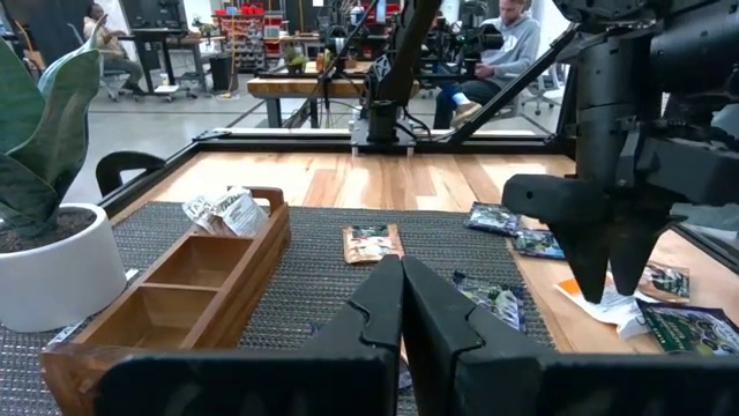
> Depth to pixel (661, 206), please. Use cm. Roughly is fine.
about 28 cm
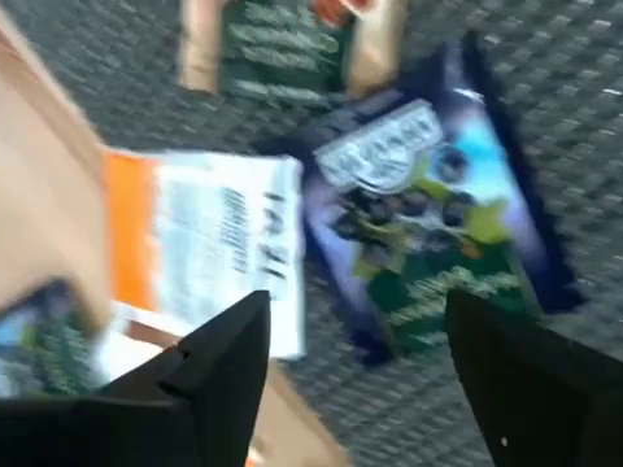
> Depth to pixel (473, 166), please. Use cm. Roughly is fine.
about 11 cm
